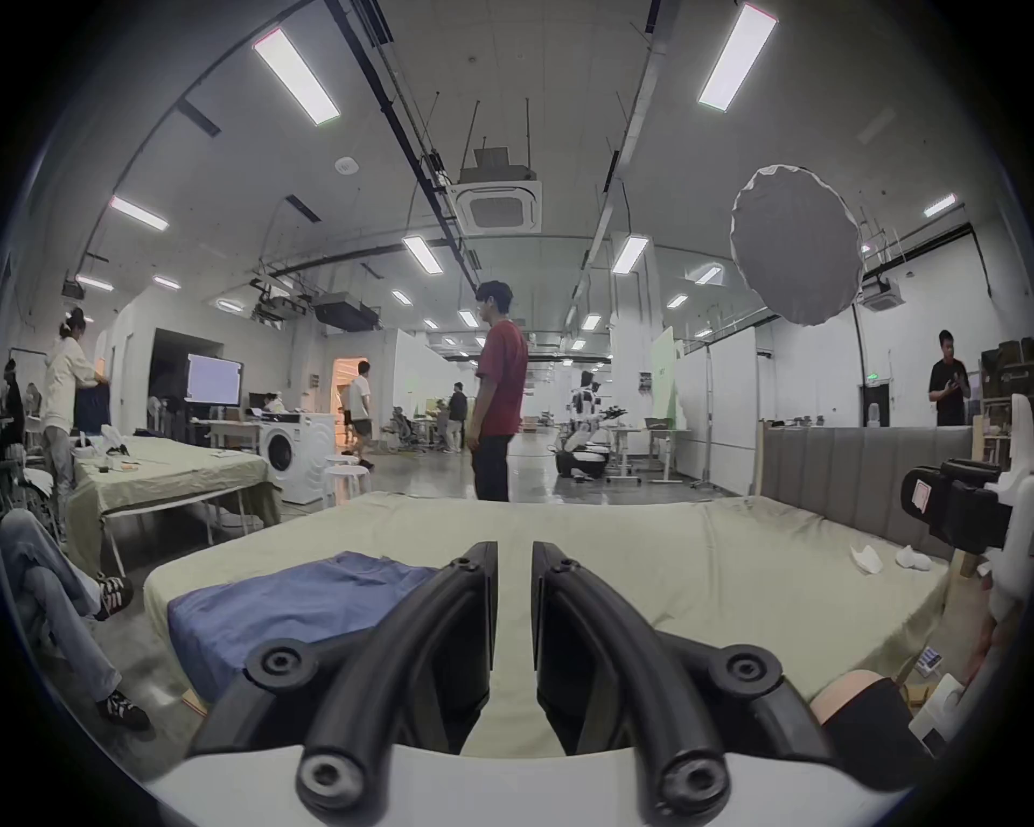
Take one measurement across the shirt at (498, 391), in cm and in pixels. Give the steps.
Real size ≈ 66.6 cm
Opposite edges: (494, 435), (507, 319)
Apparent size = sqrt((507 - 494)^2 + (435 - 319)^2) = 117 px
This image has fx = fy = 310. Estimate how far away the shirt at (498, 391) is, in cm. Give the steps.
Depth = focal length * real size / apparent size = 310 * 66.6 / 117 = 176.5 cm
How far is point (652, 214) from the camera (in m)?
5.280
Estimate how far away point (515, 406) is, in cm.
175.9
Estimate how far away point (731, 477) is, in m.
2.819
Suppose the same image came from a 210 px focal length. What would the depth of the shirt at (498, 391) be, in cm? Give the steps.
Depth = focal length * real size / apparent size = 210 * 66.6 / 117 = 119.5 cm
